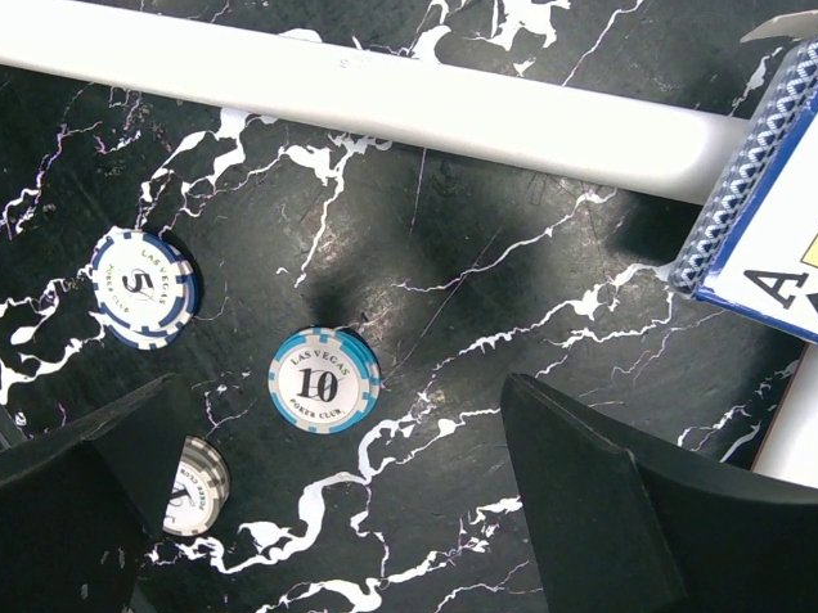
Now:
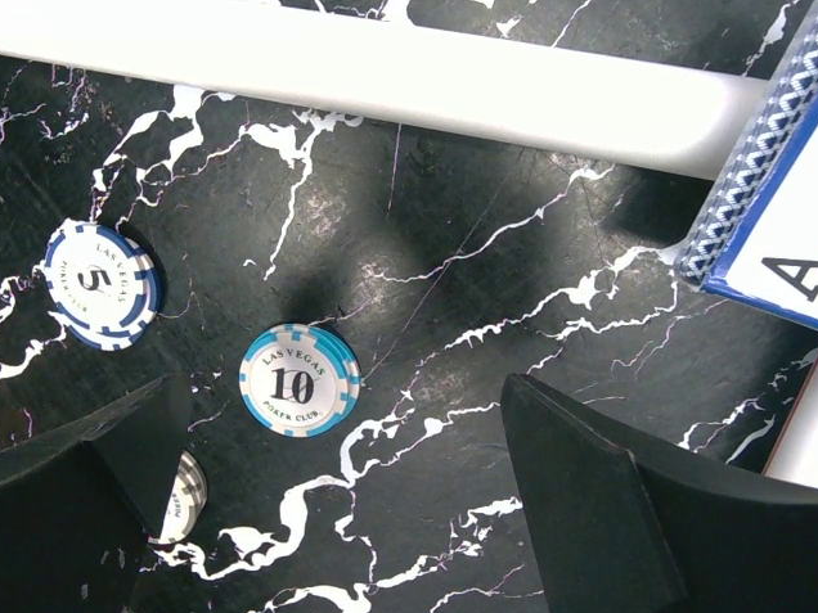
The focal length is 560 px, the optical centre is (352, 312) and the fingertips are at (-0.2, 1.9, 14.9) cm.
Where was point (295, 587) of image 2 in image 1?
[309, 582]
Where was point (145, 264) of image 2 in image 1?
[186, 269]
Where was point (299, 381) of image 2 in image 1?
[324, 380]
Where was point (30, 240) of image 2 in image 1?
[77, 246]
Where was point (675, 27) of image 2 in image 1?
[671, 72]
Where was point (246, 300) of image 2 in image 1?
[277, 305]
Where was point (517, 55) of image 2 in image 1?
[528, 92]
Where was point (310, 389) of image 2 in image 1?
[334, 388]
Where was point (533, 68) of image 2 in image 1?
[542, 104]
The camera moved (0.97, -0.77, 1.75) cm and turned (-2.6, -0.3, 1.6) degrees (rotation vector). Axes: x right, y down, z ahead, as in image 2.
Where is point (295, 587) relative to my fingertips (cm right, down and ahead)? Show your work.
Same point in image 1: (309, 582)
Lens distortion: small
With the camera's turn undone = (309, 582) rotated by (2.6, 0.3, -1.6) degrees = (320, 552)
Disparity in y = 552 − 587 = -35 px
Pixels from centre = 552 − 312 = 240 px
Depth = (focal length × move down − pixels from centre × move ahead) / disparity = (560 × (-0.77) − 240 × 1.75) / (-35) = (-431.2 − 420) / (-35) = -851.2 / (-35) = 24.3 cm
Right of the camera = (x − centre x) × depth / focal length = (295 − 352) × 24.3 / 560 = -2.5 cm
Down from the camera = (y − centre y) × depth / focal length = (587 − 312) × 24.3 / 560 = 11.9 cm
Offset = (right, down, depth) − fingertips = (-2.5, 11.9, 24.3) − (-0.2, 1.9, 14.9) = (-2.3, 10.0, 9.4) cm
Would the fingertips close on that exact spot? no
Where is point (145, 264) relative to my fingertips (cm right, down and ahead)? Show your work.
Same point in image 1: (186, 269)
Lens distortion: small
With the camera's turn undone = (186, 269) rotated by (2.6, 0.3, -1.6) degrees = (187, 248)
Disparity in x = 187 − 145 = 42 px
Pixels from centre = 187 − 352 = -165 px
Depth = (focal length × move right − pixels from centre × move ahead) / disparity = (560 × 0.97 − (-165) × 1.75) / 42 = (543.2 − (-288.75)) / 42 = 831.95 / 42 = 19.8 cm
Right of the camera = (x − centre x) × depth / focal length = (145 − 352) × 19.8 / 560 = -7.3 cm
Down from the camera = (y − centre y) × depth / focal length = (264 − 312) × 19.8 / 560 = -1.7 cm
Offset = (right, down, depth) − fingertips = (-7.3, -1.7, 19.8) − (-0.2, 1.9, 14.9) = (-7.1, -3.6, 4.9) cm
Would the fingertips close on that exact spot? no
